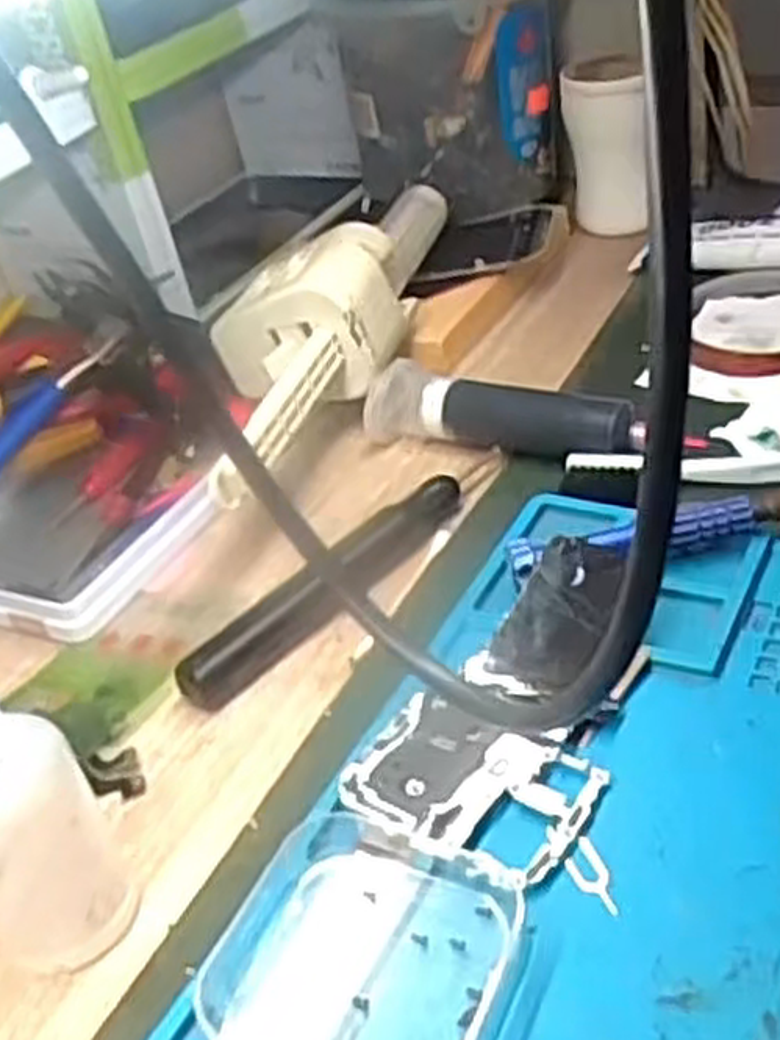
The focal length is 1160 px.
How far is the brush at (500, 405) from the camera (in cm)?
46.1
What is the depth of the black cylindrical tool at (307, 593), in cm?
39.8
